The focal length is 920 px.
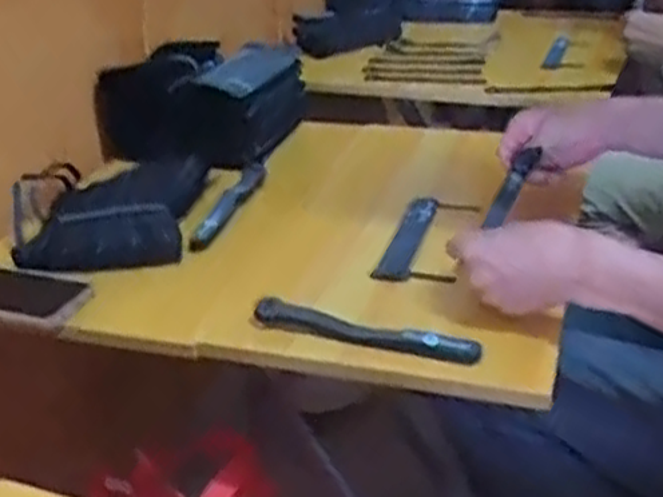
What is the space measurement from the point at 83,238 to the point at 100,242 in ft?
0.066

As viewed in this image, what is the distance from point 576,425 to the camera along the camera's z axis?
0.805 meters

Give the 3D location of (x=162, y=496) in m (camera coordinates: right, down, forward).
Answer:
(-0.174, 0.255, 0.941)

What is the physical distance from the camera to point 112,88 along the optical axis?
3.805 feet

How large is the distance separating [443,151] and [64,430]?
62.6 cm

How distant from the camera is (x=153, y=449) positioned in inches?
39.54

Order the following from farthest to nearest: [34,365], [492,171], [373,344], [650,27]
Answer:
[650,27] → [492,171] → [34,365] → [373,344]

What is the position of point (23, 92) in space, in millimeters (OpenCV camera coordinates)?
(-454, -230, 1339)

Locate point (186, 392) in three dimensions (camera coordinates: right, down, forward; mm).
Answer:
(-157, 156, 992)

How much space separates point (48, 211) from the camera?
1038 millimetres

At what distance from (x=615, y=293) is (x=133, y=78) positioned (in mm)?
683

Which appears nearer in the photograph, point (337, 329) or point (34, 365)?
point (337, 329)

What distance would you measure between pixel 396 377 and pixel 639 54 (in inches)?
39.38

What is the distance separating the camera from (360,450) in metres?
1.183

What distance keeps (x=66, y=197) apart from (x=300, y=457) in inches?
15.94

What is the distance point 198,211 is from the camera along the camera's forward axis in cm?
110.5

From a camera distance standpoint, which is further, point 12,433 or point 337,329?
point 12,433

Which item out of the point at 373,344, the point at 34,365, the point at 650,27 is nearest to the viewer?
the point at 373,344

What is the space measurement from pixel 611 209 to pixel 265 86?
561 millimetres

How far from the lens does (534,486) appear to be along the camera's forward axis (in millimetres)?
894

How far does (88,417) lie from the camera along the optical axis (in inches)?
39.00

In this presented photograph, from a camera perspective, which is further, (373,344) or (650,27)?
(650,27)

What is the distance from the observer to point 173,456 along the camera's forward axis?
1001 mm
